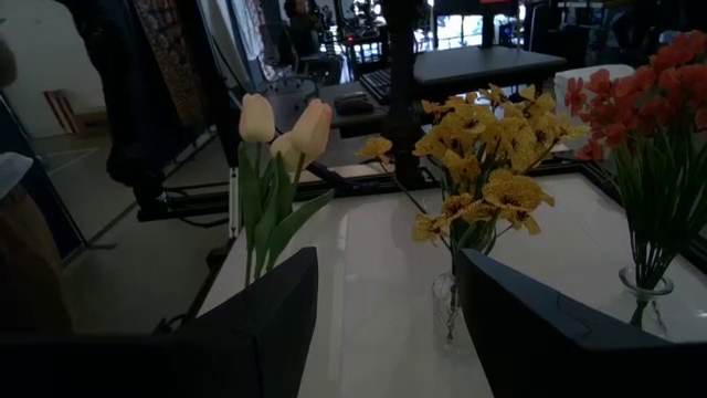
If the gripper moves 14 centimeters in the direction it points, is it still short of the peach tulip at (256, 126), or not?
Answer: Yes
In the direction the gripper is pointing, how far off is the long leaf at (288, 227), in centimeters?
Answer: Roughly 19.3 centimeters.
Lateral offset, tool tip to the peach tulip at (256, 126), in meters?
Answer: Something like 0.101 meters left.
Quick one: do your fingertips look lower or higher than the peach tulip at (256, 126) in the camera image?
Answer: The fingertips are lower in the camera image.
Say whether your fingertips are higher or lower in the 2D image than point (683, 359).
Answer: In the 2D image, the fingertips appear higher than point (683, 359).
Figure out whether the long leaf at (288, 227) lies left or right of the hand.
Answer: Hmm, left.
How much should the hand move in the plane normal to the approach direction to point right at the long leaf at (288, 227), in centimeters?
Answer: Move the gripper 7.1 centimeters left and 7.9 centimeters down.
